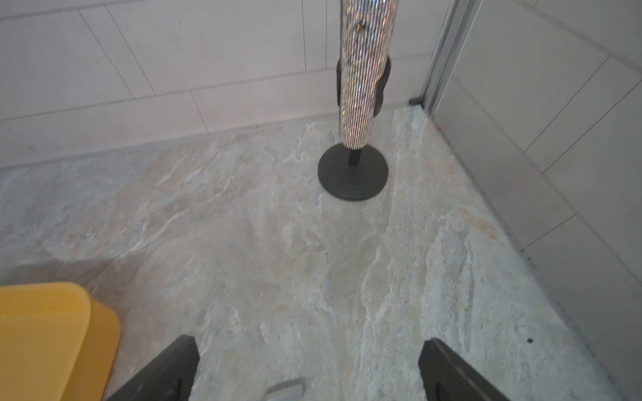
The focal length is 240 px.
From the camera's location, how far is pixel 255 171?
0.419 m

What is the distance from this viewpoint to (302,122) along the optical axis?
49.2cm

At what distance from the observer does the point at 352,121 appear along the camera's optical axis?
10.75 inches

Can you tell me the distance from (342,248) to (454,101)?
0.336 meters

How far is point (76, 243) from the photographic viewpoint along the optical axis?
345 millimetres

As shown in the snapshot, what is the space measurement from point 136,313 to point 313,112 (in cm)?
42.4

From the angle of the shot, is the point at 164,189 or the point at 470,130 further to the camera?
the point at 470,130

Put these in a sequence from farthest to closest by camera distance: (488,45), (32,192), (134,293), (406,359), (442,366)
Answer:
(32,192)
(488,45)
(134,293)
(406,359)
(442,366)

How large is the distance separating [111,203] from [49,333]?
0.192 m

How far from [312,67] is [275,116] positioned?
0.360 feet

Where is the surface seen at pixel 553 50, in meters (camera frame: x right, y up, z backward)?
(0.263, 0.158, -0.289)

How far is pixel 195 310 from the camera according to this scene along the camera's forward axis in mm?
286

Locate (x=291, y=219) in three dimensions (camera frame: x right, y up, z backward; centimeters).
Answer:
(-4.6, -2.8, -35.9)

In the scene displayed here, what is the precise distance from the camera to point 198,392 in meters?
0.239

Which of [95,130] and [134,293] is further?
[95,130]

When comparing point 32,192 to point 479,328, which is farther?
point 32,192

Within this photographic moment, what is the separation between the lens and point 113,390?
235mm

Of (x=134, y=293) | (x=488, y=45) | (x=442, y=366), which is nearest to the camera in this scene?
(x=442, y=366)

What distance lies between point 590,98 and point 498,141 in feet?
0.382

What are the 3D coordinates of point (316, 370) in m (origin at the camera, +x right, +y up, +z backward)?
(-0.006, -0.171, -0.251)

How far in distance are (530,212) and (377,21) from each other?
326mm

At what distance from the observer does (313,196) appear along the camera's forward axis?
1.252ft

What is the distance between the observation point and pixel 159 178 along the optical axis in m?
0.417
